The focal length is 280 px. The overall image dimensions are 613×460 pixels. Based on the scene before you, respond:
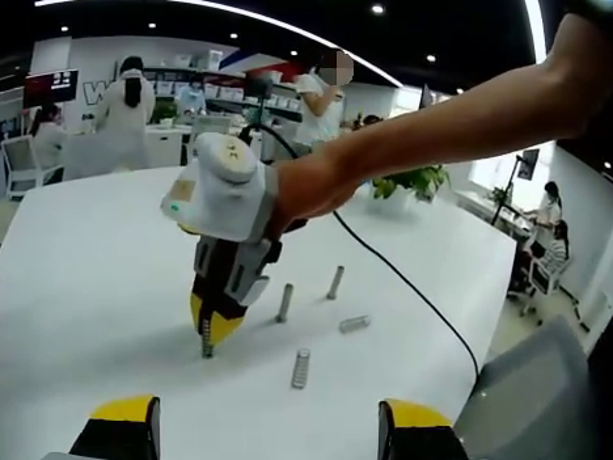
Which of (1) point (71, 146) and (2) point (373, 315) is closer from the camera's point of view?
(2) point (373, 315)

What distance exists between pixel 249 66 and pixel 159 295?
6.573m

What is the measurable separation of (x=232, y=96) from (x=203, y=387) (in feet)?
20.337

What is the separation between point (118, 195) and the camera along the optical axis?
66.5 cm

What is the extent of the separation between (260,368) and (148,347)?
0.134 m

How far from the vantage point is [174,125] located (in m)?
3.203

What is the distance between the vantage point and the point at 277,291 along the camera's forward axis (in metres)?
0.422

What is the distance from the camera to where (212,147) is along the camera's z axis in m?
0.165

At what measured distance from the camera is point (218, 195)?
17.3 cm

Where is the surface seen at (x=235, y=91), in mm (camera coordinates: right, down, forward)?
(-1446, -3106, 5408)

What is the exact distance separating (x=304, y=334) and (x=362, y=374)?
0.307 ft

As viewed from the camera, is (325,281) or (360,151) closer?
(360,151)

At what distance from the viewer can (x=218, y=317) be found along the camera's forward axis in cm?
24.4

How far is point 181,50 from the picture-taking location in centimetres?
449.8

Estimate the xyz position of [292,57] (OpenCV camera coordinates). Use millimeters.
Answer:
(-201, -4285, 5860)

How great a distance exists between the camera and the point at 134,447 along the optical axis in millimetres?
52
